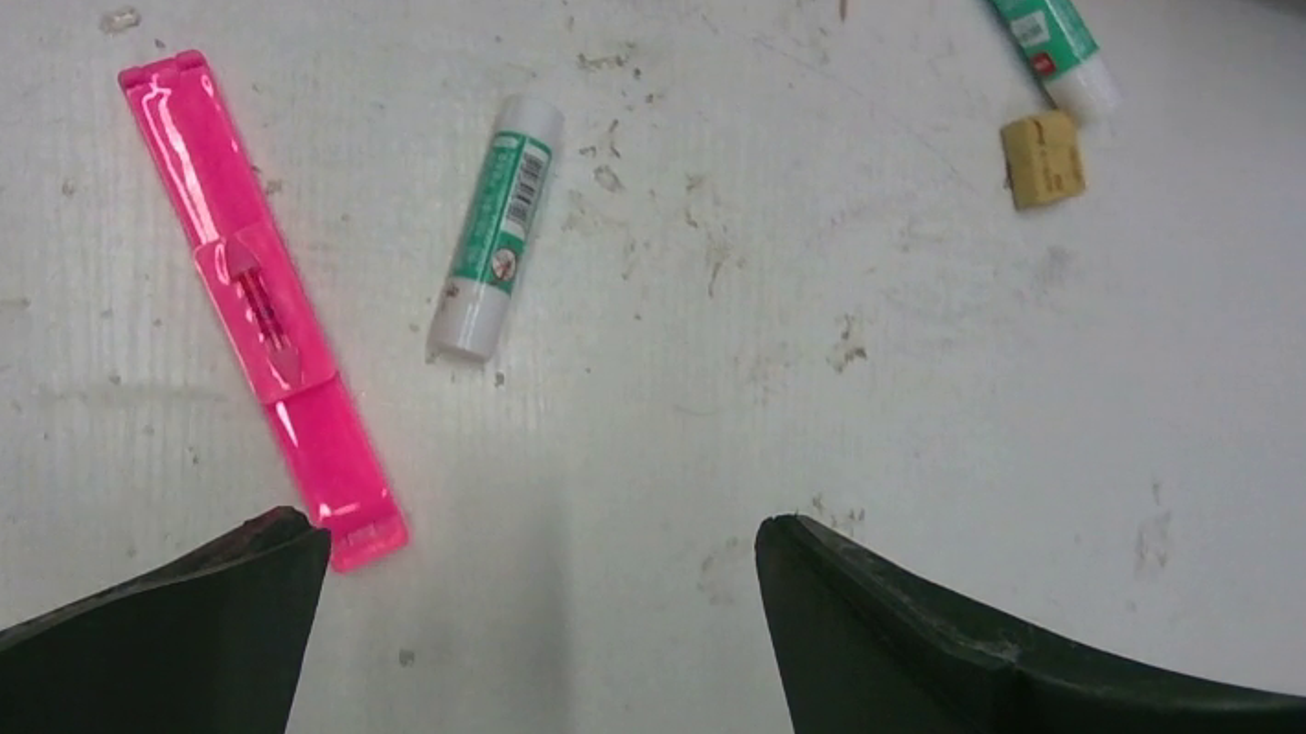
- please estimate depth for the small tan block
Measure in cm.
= 29.0
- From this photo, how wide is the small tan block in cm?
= 2.5
